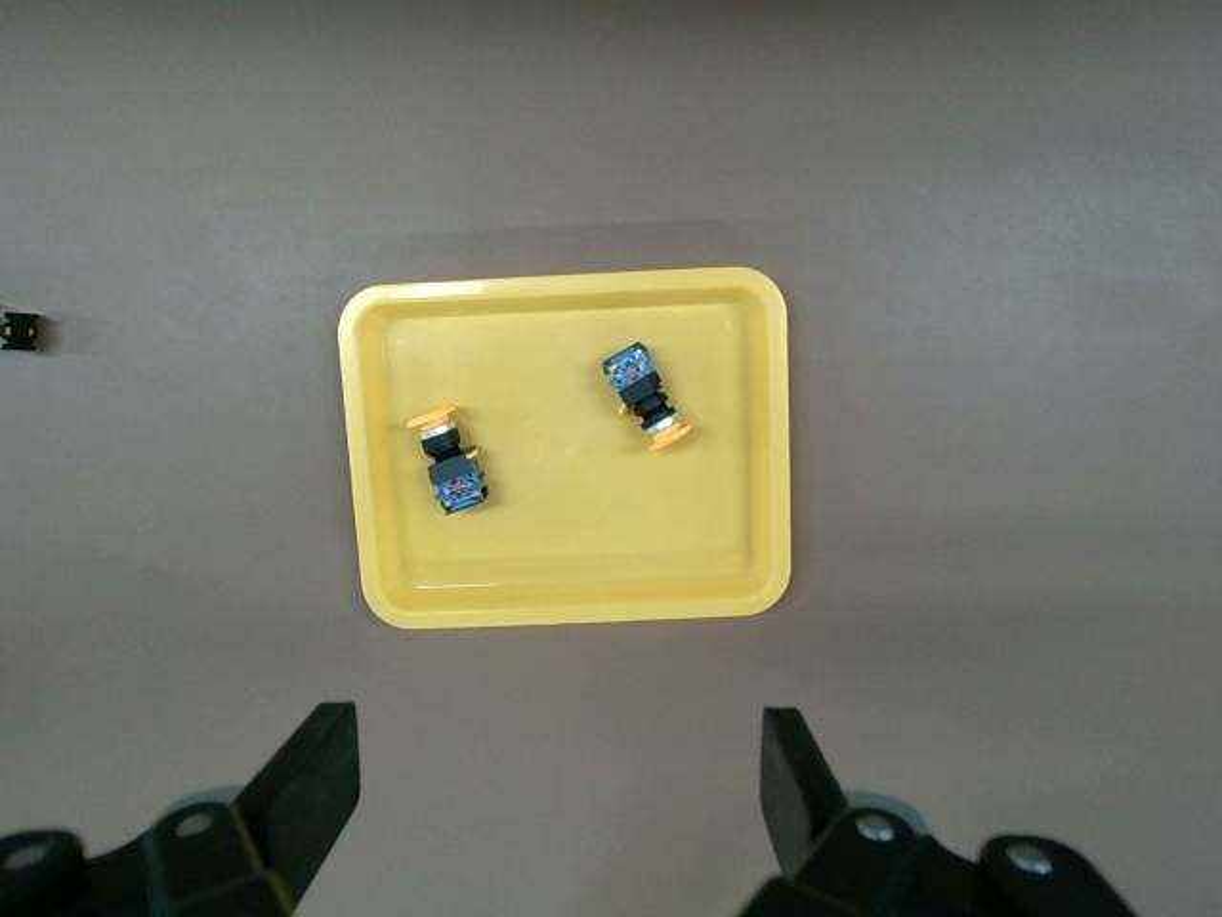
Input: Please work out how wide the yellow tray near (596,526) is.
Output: 33cm
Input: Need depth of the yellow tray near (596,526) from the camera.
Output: 60cm
